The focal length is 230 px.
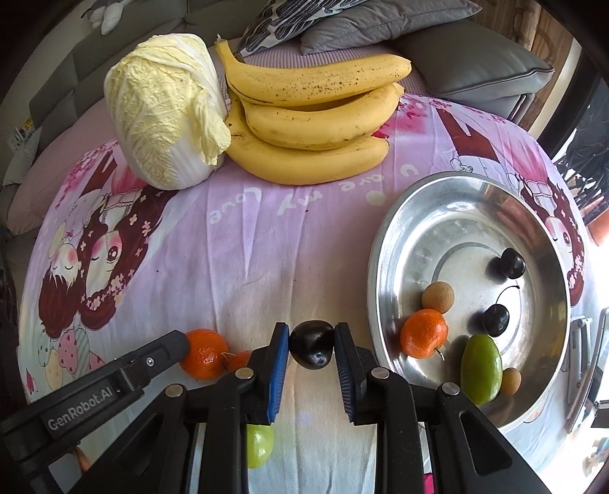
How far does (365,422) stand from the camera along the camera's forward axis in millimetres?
67

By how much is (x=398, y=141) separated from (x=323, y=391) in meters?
0.271

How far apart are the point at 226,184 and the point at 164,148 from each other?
8.1 cm

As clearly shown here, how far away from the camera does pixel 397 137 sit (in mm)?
237

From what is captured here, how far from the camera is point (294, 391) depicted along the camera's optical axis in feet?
0.511

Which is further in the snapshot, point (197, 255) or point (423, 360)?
point (197, 255)

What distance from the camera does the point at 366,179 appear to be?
0.217 metres

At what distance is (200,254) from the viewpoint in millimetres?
197

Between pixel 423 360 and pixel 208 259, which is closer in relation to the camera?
pixel 423 360

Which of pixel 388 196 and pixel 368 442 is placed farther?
pixel 388 196

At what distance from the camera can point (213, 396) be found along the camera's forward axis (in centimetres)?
6.6

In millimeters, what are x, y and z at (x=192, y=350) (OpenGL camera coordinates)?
(-82, -59, -142)

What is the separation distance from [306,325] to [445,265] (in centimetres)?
14.0

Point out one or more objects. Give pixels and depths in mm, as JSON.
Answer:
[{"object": "round steel bowl", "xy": [388, 243], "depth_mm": 163}, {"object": "small dark purple plum", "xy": [312, 343], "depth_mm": 117}, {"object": "pink cartoon-print cloth", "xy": [247, 243], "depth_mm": 197}]

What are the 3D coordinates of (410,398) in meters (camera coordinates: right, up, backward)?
(0.034, -0.043, -0.063)

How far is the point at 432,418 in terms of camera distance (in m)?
0.062

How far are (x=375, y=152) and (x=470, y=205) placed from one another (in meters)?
0.112

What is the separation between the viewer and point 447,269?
0.593ft
